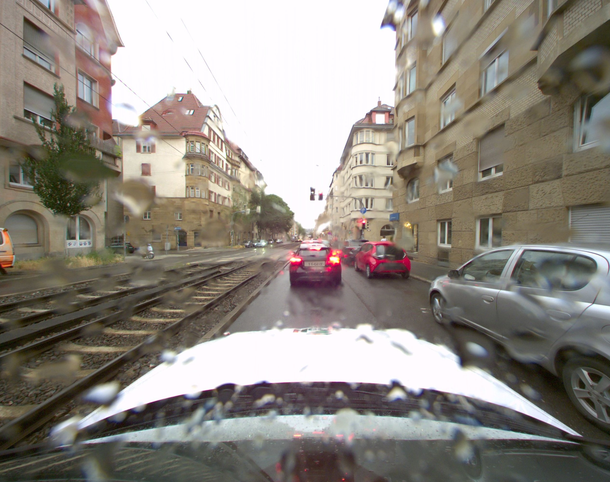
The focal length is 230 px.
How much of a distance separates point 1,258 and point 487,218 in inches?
749

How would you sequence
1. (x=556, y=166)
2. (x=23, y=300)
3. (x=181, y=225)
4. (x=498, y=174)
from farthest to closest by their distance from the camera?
(x=181, y=225)
(x=498, y=174)
(x=556, y=166)
(x=23, y=300)

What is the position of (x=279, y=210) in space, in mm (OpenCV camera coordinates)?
(-6620, -7668, 60401)

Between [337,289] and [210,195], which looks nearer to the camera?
[337,289]

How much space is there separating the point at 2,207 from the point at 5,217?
1.69 ft

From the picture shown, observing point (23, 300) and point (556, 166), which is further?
point (556, 166)

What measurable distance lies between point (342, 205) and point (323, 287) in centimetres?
4199

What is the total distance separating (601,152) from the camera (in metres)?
5.29

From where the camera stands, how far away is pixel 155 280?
9608 millimetres

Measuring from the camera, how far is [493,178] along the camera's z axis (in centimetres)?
853

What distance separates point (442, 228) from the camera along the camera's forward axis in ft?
40.9

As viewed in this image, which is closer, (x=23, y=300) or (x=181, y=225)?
(x=23, y=300)

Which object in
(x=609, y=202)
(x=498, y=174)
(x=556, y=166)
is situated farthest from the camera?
(x=498, y=174)

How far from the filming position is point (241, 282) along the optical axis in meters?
8.07

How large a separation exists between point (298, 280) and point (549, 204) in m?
7.58

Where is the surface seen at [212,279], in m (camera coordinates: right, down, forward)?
(-3.70, 1.51, 9.51)

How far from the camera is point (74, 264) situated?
1191cm

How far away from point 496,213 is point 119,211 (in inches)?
1867

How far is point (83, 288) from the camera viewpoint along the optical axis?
7256 mm

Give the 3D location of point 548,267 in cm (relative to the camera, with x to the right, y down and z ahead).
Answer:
(293, 32, 276)

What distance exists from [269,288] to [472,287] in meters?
5.60

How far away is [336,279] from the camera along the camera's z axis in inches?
302

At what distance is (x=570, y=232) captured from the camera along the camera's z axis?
6.09 meters
